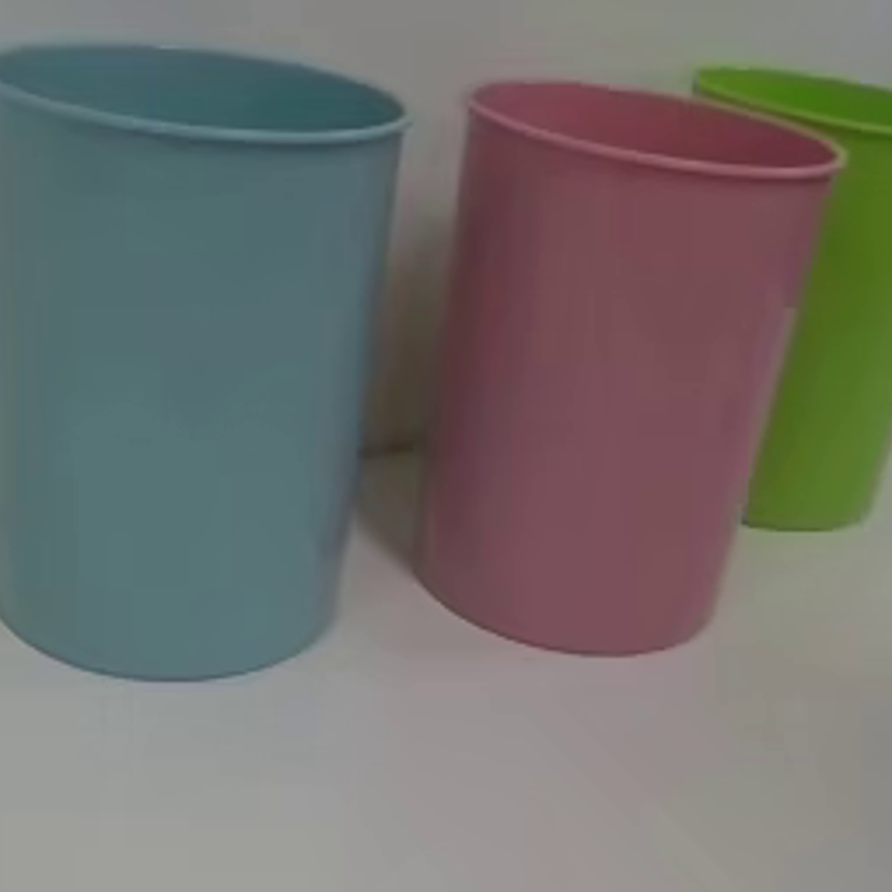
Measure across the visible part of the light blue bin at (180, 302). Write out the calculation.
Actual span ≈ 25.0 cm
Endpoints: (194, 54), (194, 676)
Span in the image = 676 - 54 = 622 px
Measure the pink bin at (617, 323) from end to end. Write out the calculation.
Actual span ≈ 25.8 cm
Endpoints: (561, 649), (662, 95)
Span in the image = √((662 - 561)² + (649 - 95)²) = 563 px
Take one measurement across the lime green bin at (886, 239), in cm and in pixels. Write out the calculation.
Actual span ≈ 23.4 cm
Endpoints: (841, 82), (841, 522)
Span in the image = 522 - 82 = 440 px
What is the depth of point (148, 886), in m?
0.42
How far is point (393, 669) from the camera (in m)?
0.56
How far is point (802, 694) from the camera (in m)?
0.58
